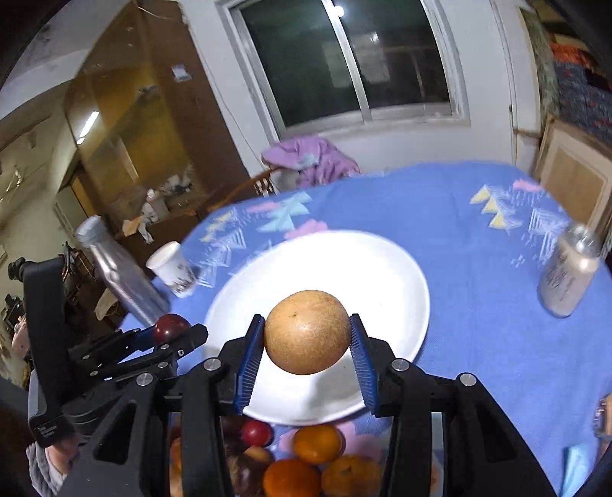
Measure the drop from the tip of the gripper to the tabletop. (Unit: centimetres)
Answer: I'd estimate 11.2 centimetres.
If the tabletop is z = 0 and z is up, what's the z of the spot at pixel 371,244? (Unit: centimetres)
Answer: Its height is 2.8 centimetres.
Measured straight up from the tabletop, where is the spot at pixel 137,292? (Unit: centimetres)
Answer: It's 7.2 centimetres up.
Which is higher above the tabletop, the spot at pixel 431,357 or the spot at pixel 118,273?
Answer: It's the spot at pixel 118,273.
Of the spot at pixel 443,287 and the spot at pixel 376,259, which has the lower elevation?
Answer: The spot at pixel 443,287 is lower.
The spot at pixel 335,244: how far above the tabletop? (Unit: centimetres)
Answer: Its height is 2.3 centimetres.
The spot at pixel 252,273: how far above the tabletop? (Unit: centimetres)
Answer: Its height is 2.5 centimetres.
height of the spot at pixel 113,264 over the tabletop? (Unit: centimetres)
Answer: It's 13.6 centimetres up.
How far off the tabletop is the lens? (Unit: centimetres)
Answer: It's 22.0 centimetres up.
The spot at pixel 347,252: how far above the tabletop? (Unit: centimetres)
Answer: It's 1.7 centimetres up.
